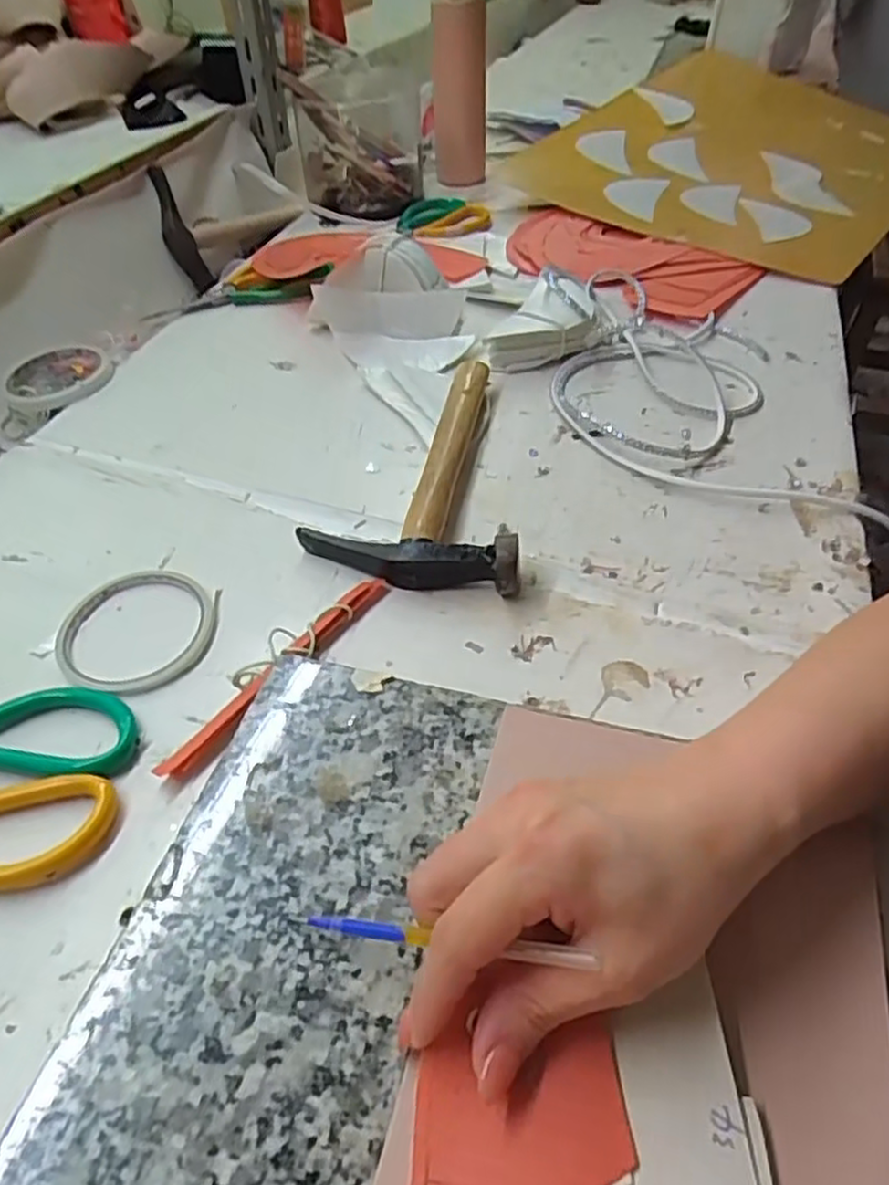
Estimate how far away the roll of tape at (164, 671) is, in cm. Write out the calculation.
Edges: (56, 634), (214, 633)
Real span across the view ≈ 9.0 cm
Span in pixels = √((214 - 56)² + (634 - 633)²) = 158 px
Focal length ≈ 730 px
Depth = focal length × real span / span in pixels = 730 × 9.0 / 158 = 41.6 cm
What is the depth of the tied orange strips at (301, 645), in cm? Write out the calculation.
Edges: (165, 780), (379, 580)
Real span across the view ≈ 15.7 cm
Span in pixels = √((379 - 165)² + (780 - 580)²) = 293 px
Depth = focal length × real span / span in pixels = 730 × 15.7 / 293 = 39.1 cm
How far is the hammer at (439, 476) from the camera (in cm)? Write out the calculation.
Edges: (464, 363), (463, 588)
Real span across the view ≈ 15.4 cm
Span in pixels = √((464 - 463)² + (588 - 363)²) = 225 px
Depth = focal length × real span / span in pixels = 730 × 15.4 / 225 = 50.0 cm
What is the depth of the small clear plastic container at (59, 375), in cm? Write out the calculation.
Edges: (6, 402), (107, 356)
Real span across the view ≈ 9.5 cm
Span in pixels = √((107 - 6)² + (402 - 356)²) = 111 px
Depth = focal length × real span / span in pixels = 730 × 9.5 / 111 = 62.5 cm
